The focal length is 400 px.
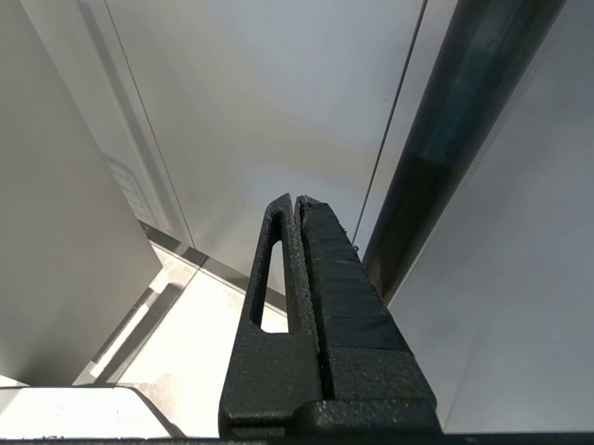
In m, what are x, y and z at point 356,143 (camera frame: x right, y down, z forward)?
(0.057, -0.078, 0.395)

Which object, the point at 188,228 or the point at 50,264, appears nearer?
the point at 50,264

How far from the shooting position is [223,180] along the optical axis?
22.14 inches

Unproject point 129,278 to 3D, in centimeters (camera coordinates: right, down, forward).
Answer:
(-33.5, 11.2, 75.9)

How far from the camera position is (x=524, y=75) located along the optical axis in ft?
0.653

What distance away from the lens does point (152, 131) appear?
21.52 inches

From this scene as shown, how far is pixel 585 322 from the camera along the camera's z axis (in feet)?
1.019

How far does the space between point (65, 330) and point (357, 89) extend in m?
0.642

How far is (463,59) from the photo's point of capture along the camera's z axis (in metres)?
0.308

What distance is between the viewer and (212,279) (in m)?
0.911

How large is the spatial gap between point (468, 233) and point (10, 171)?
1.564 ft

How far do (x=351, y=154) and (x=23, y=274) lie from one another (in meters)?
0.470

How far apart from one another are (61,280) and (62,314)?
83 millimetres

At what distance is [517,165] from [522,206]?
0.034 metres

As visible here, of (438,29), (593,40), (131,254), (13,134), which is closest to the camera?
(593,40)

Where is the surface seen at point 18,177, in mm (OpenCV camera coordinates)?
(-330, -53, 440)

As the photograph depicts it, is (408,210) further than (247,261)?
No

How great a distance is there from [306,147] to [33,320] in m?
0.504

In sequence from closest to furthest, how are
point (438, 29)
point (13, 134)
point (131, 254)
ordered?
1. point (438, 29)
2. point (13, 134)
3. point (131, 254)

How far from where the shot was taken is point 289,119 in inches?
16.11

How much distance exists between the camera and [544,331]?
342mm

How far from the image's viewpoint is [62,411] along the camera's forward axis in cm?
53.2

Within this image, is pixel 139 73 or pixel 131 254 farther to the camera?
pixel 131 254
